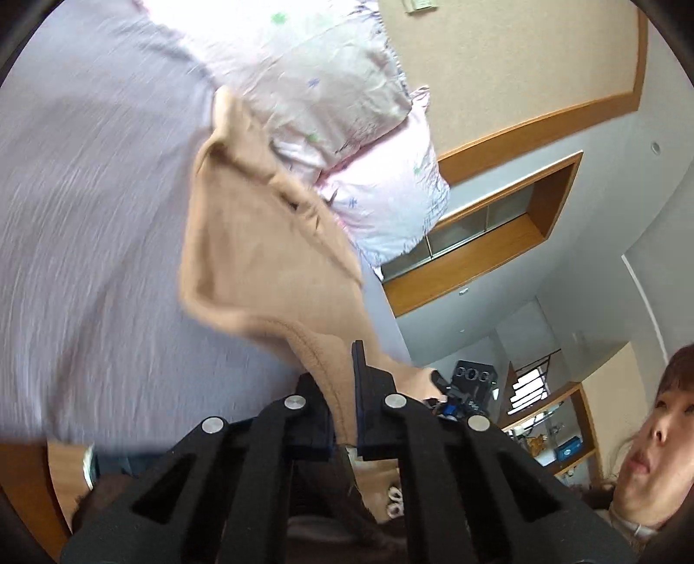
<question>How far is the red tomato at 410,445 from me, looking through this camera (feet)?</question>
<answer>I can't see the red tomato here.</answer>
<question>How much distance separates the camera from the spot at 206,330 (feet)?</question>
<answer>0.4 feet</answer>
